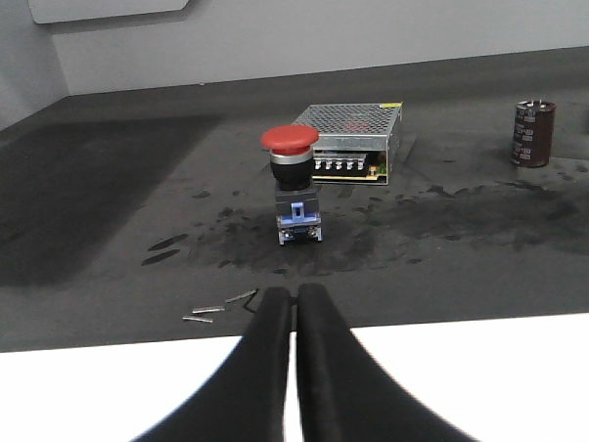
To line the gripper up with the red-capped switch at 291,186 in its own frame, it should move 0.1 cm right and 3.9 cm down.
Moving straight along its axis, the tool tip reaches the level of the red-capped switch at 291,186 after 20.0 cm.
